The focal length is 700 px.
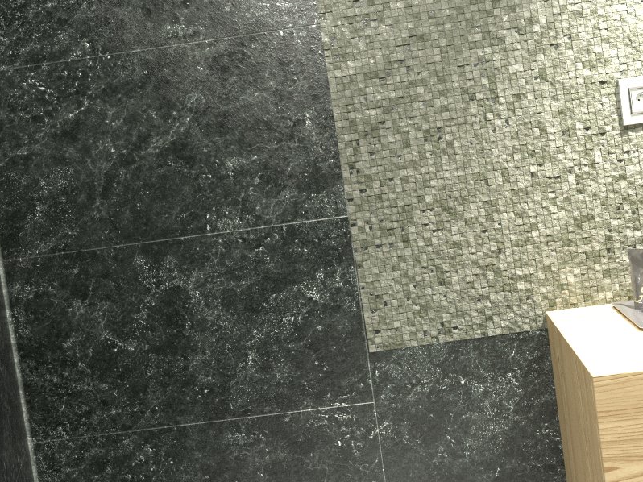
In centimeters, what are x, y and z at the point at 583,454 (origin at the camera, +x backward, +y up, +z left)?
(-159, -50, -61)

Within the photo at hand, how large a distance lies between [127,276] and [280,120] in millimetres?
642

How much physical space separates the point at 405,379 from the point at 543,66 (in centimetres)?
98

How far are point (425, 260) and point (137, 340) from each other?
34.6 inches

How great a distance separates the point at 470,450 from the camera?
6.69 feet

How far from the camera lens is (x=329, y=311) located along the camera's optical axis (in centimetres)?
207

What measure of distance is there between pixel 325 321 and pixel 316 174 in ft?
1.40

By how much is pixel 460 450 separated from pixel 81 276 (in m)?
1.22

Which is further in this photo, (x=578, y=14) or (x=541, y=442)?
(x=541, y=442)

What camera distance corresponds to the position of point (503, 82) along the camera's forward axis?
1.92 m

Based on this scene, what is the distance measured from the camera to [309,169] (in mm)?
2042

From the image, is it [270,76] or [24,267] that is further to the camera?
[24,267]

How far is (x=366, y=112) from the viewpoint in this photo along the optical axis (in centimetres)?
200

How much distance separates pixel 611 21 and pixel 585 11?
79 mm

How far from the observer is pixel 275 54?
203 centimetres

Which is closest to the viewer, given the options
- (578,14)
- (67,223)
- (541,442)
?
(578,14)

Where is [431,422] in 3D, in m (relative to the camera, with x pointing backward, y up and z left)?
(-2.05, -0.53, -0.32)

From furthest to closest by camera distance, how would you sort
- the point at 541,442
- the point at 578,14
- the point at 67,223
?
the point at 67,223, the point at 541,442, the point at 578,14

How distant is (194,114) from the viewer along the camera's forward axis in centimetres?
208

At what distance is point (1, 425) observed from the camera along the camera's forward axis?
1.85m

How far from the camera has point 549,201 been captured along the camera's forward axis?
1.93m

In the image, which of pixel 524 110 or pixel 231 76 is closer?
pixel 524 110

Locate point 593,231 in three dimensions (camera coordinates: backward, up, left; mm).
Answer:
(-1914, 25, -768)
